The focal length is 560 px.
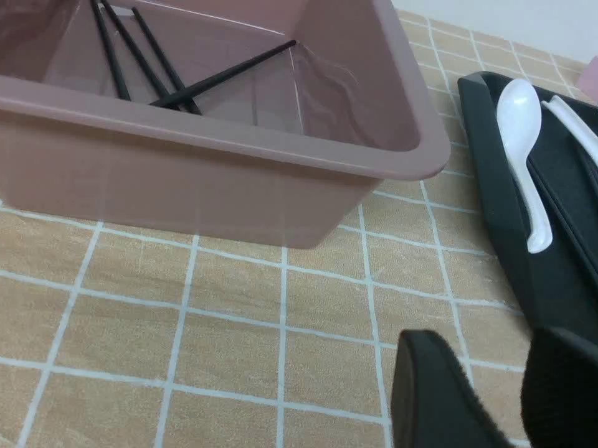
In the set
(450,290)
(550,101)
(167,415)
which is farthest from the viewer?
(550,101)

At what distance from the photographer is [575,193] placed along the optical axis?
439mm

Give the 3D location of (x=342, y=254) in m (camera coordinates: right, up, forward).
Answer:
(0.026, -0.018, 0.342)

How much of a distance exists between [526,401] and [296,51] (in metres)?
0.412

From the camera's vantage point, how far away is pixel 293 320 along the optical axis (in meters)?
0.297

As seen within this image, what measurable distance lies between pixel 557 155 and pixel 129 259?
35.5 cm

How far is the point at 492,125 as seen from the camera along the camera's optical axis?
446mm

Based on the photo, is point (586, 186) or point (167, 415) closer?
point (167, 415)

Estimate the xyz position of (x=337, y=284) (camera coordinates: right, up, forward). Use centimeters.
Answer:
(2.2, -3.5, 32.4)

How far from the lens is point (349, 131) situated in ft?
1.158

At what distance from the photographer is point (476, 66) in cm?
58.9

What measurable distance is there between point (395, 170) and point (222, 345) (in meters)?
0.118

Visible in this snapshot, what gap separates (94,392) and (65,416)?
1.5 centimetres

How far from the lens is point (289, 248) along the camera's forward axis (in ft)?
1.084

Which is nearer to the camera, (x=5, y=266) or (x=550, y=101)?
(x=5, y=266)

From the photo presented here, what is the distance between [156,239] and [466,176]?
25.1cm

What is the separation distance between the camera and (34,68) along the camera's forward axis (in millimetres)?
350

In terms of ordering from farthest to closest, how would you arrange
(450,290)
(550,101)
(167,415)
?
(550,101), (450,290), (167,415)

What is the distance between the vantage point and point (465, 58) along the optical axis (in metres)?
0.596

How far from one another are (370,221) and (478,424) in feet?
0.943

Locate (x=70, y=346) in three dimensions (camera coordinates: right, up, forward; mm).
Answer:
(-102, -55, 247)

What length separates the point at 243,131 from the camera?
0.741ft

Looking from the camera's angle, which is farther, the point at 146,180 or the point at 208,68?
the point at 208,68
